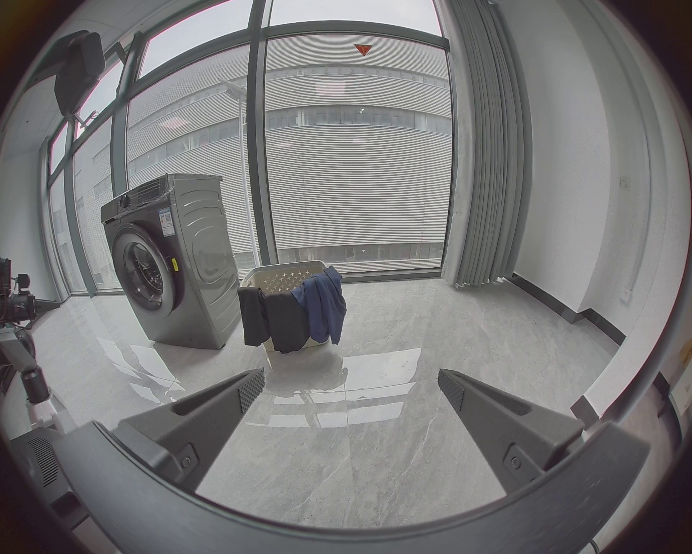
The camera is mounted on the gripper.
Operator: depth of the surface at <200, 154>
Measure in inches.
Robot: 39.6
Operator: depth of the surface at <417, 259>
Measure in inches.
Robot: 61.4
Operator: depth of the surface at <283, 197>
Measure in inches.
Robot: 49.6
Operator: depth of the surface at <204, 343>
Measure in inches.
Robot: 30.6
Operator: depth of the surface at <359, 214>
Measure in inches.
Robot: 53.7
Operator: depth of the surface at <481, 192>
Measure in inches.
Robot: 41.4
